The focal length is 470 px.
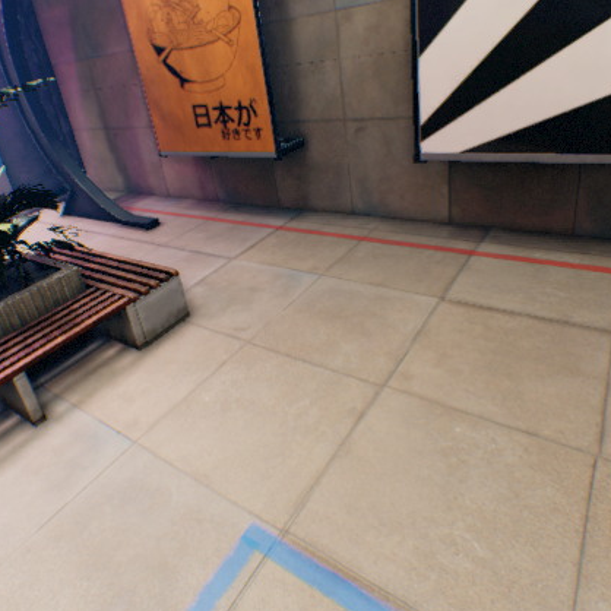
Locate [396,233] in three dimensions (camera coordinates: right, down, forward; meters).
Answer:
(1.28, -1.08, 6.76)

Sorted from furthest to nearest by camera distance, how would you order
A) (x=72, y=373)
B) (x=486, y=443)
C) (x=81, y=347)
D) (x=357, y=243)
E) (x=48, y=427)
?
(x=357, y=243) → (x=81, y=347) → (x=72, y=373) → (x=48, y=427) → (x=486, y=443)

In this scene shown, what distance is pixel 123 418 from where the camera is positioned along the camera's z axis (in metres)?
4.15

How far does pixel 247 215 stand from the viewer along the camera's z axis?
8168 mm

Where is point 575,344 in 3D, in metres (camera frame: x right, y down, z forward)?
(2.31, 0.29, 4.36)

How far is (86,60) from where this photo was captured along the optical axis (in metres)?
9.05

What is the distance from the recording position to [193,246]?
287 inches

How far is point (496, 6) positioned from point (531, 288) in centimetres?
286

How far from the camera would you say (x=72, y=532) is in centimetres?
328

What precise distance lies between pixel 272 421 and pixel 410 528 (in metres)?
1.30

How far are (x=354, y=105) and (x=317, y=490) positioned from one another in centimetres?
528

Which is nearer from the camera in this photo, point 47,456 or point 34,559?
point 34,559

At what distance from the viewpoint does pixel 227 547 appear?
310cm

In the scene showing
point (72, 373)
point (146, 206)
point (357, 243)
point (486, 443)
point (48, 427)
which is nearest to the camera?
point (486, 443)

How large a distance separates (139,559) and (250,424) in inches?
47.9

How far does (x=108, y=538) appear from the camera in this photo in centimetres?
322

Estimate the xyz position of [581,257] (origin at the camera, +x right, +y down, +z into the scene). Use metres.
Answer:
(3.09, -0.59, 5.58)

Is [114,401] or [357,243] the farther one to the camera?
[357,243]

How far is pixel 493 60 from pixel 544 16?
1.81 feet

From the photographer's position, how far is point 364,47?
19.9 feet

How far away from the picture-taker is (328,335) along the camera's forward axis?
486cm

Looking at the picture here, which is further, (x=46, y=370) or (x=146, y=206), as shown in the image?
(x=146, y=206)

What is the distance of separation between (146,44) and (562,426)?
7426mm
